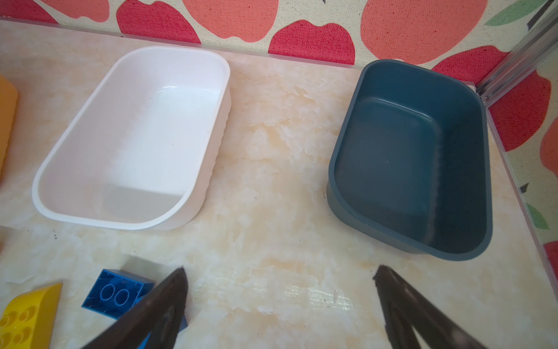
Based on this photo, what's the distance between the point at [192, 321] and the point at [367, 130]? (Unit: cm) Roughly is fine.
33 centimetres

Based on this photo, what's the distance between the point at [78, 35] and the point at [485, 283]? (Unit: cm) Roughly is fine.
78 centimetres

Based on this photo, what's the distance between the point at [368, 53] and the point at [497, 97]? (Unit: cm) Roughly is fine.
27 centimetres

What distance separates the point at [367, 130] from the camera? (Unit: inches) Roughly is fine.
12 inches

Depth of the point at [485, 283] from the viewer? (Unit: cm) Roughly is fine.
23 centimetres

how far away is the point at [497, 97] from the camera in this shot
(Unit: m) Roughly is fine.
0.39 metres

